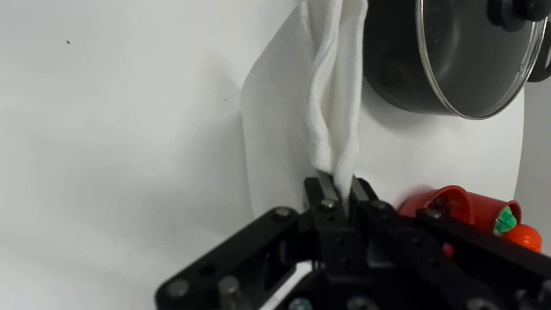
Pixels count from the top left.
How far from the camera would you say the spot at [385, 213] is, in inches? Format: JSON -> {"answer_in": 4.9}
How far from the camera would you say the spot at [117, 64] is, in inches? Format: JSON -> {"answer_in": 10.2}
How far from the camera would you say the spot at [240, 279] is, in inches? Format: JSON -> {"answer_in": 3.6}
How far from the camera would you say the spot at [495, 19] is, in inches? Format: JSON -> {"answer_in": 12.4}
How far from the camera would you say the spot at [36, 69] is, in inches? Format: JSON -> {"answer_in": 9.2}
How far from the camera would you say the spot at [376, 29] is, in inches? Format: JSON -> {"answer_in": 12.9}
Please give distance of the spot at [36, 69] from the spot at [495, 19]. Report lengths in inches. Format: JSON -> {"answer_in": 16.2}
